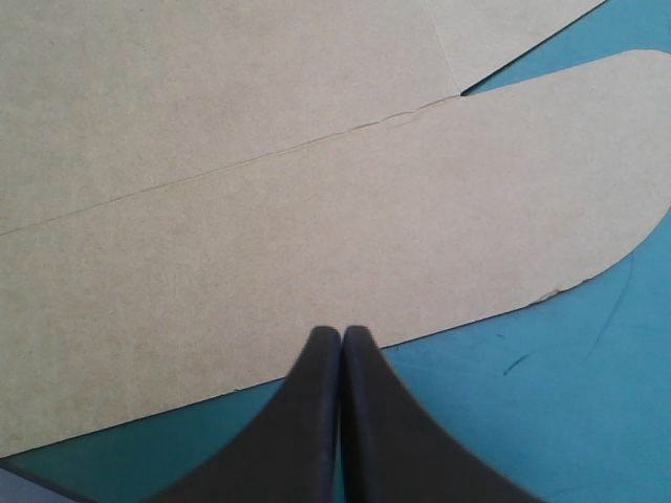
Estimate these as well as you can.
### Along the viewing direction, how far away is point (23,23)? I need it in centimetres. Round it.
27

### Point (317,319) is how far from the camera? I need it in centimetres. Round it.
21

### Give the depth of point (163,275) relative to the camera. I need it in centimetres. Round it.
22

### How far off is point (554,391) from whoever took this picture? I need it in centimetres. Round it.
20

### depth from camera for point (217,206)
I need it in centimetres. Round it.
23

